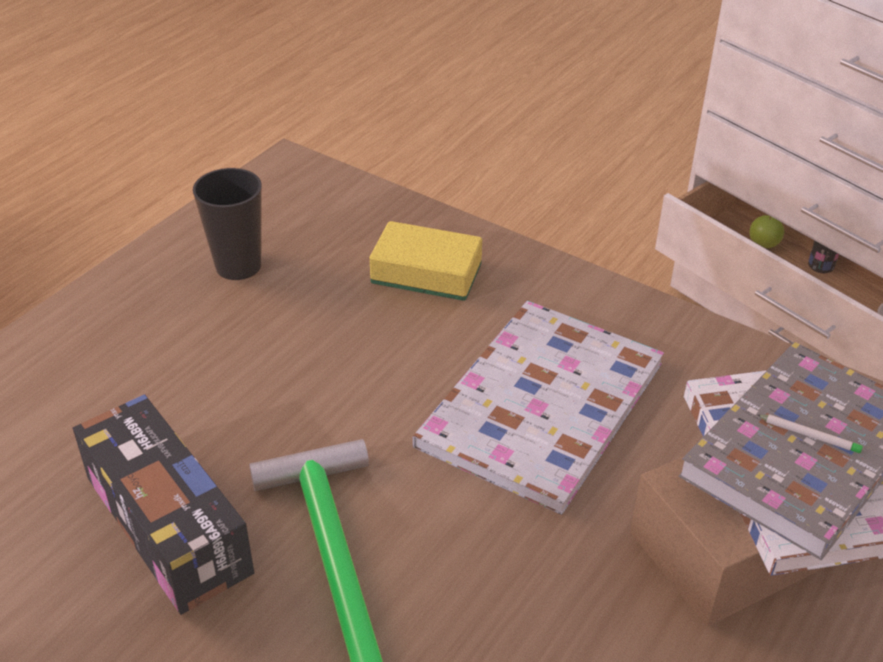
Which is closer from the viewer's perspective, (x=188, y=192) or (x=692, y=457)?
(x=692, y=457)

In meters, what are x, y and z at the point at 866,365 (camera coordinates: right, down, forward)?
(0.774, 0.062, 2.080)

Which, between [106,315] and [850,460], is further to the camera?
[106,315]

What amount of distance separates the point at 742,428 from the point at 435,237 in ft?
1.546

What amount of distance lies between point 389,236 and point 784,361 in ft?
1.589

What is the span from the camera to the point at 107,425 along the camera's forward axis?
3.430 ft

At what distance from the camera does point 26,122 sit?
304.0 centimetres

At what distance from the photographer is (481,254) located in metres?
1.330

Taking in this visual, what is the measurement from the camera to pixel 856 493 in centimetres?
92.3

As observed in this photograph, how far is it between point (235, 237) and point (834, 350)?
4.242 feet

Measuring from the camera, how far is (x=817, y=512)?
0.908m

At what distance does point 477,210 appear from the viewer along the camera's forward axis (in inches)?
108.63

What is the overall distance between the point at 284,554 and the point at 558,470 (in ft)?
0.878

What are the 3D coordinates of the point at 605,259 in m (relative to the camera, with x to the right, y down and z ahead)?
(0.375, -0.165, 2.619)

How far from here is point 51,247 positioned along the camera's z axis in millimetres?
2638

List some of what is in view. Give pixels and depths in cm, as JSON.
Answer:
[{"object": "hammer", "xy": [328, 532], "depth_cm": 101.5}, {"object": "cup", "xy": [232, 221], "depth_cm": 125.0}]

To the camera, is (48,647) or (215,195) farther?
(215,195)

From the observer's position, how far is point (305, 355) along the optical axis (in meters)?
1.223
